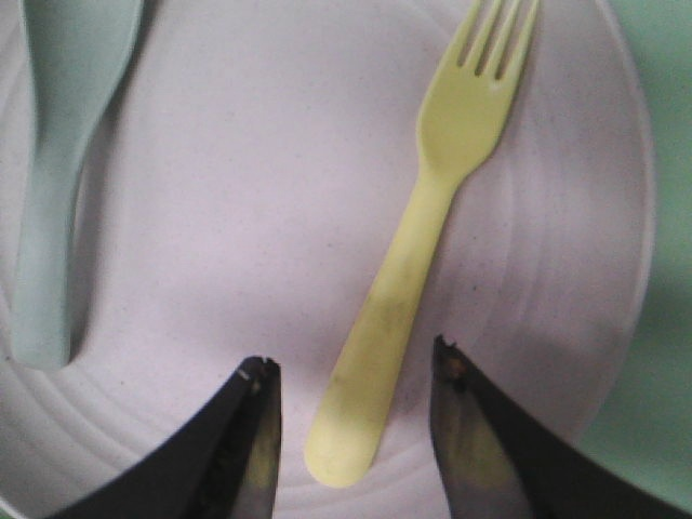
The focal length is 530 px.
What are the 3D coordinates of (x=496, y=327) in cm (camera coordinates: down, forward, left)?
(2.5, 16.9, -4.9)

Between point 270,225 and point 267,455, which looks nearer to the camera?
point 267,455

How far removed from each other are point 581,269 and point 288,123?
99 mm

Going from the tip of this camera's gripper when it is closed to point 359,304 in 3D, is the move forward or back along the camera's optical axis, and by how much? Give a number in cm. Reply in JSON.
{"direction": "forward", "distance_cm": 5.6}

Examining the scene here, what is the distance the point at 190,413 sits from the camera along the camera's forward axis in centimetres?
17.6

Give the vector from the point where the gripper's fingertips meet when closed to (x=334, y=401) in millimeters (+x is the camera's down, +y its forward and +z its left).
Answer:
(17, 52, 5)

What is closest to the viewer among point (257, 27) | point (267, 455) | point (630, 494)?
point (630, 494)

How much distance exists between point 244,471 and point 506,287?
0.110 m

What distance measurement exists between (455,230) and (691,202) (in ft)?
0.234

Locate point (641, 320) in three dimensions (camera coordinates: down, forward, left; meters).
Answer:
(0.023, 0.168, -0.093)

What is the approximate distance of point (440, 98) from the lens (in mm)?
161

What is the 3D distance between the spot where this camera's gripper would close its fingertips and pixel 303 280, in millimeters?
62

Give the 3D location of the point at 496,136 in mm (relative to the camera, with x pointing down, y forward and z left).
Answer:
(-33, 161, -46)

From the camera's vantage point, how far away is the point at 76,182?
0.166m

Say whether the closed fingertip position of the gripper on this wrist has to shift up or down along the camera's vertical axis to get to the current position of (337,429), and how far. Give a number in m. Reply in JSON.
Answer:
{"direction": "down", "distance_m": 0.026}

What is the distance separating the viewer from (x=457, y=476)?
95mm

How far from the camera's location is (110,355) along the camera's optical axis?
6.86 inches

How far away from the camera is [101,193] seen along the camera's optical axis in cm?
17.3

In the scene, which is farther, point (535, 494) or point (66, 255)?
point (66, 255)

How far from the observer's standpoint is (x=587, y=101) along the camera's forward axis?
0.491 feet

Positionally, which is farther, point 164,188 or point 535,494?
point 164,188

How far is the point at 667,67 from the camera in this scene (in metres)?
0.161

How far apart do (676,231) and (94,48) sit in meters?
0.186

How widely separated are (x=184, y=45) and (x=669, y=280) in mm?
168

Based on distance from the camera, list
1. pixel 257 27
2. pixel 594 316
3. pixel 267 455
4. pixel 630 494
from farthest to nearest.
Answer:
pixel 257 27, pixel 594 316, pixel 267 455, pixel 630 494

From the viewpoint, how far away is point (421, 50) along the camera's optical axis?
16.7 cm

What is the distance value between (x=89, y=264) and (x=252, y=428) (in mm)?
108
